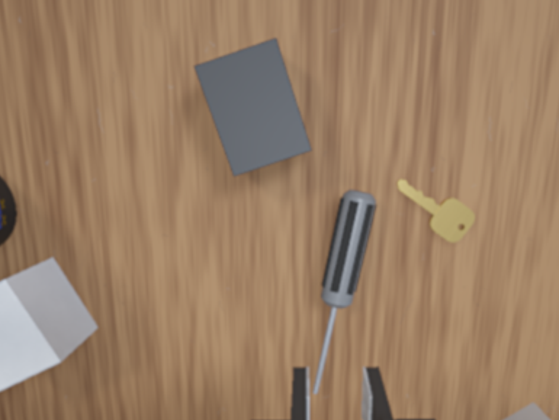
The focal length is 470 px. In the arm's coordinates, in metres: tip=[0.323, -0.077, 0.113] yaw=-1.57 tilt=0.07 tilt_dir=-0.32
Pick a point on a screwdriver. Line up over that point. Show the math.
Screwdriver: at (344, 259)
Spot straight below the gripper: (319, 291)
Offset right in the picture ≈ 0.013 m
Offset up in the picture ≈ 0.025 m
Picture right, in the arm's axes = (cos(yaw), sin(yaw)) = (cos(-1.57), sin(-1.57)) = (0.001, -1.000)
Picture up, in the arm's axes = (-sin(yaw), cos(yaw)) = (1.000, 0.001)
Move = offset right × picture right + offset up × picture up = 0.013 × (0.001, -1.000) + 0.025 × (1.000, 0.001) = (0.025, -0.013) m
Target = tip + move = (0.323, -0.077) + (0.025, -0.013) = (0.348, -0.090) m
Length of the move = √(0.025² + (-0.013)²) = 0.028 m
Already lined up (within 0.02 m)? 0.028 ≥ 0.02, so no
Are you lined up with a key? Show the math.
Key: at (442, 214)
Spot straight below the gripper: (319, 291)
Offset right in the picture ≈ 0.071 m
Offset up in the picture ≈ 0.048 m
Picture right, in the arm's axes = (cos(yaw), sin(yaw)) = (cos(-1.57), sin(-1.57)) = (0.001, -1.000)
Picture up, in the arm's axes = (-sin(yaw), cos(yaw)) = (1.000, 0.001)
Move = offset right × picture right + offset up × picture up = 0.071 × (0.001, -1.000) + 0.048 × (1.000, 0.001) = (0.048, -0.071) m
Target = tip + move = (0.323, -0.077) + (0.048, -0.071) = (0.371, -0.148) m
Length of the move = √(0.048² + (-0.071)²) = 0.086 m
Lined up (within 0.02 m)? 0.086 ≥ 0.02, so no
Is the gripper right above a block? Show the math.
Block: at (253, 106)
Spot straight below the gripper: (319, 291)
Offset right in the picture ≈ -0.034 m
Offset up in the picture ≈ 0.104 m
Picture right, in the arm's axes = (cos(yaw), sin(yaw)) = (cos(-1.57), sin(-1.57)) = (0.001, -1.000)
Picture up, in the arm's axes = (-sin(yaw), cos(yaw)) = (1.000, 0.001)
Move = offset right × picture right + offset up × picture up = -0.034 × (0.001, -1.000) + 0.104 × (1.000, 0.001) = (0.104, 0.034) m
Target = tip + move = (0.323, -0.077) + (0.104, 0.034) = (0.427, -0.043) m
Length of the move = √(0.104² + 0.034²) = 0.109 m
Lined up (within 0.02 m)? 0.109 ≥ 0.02, so no
